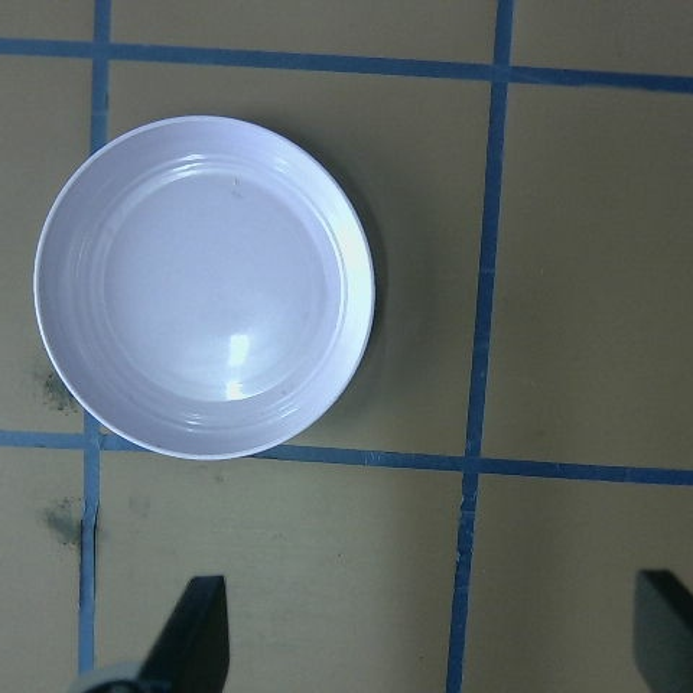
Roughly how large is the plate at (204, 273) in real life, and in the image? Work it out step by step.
Actual size ≈ 20.1 cm
Edges: (203, 116), (203, 458)
Size in pixels = 458 - 116 = 342 px
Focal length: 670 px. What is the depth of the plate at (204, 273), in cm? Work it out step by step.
Distance from the camera = focal length × actual size / size in pixels = 670 × 20.1 / 342 = 39.4 cm
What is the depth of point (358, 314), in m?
0.40
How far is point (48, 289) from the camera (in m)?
0.40
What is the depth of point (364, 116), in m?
0.41
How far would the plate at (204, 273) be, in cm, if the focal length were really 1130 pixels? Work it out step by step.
Distance from the camera = focal length × actual size / size in pixels = 1130 × 20.1 / 342 = 66.4 cm
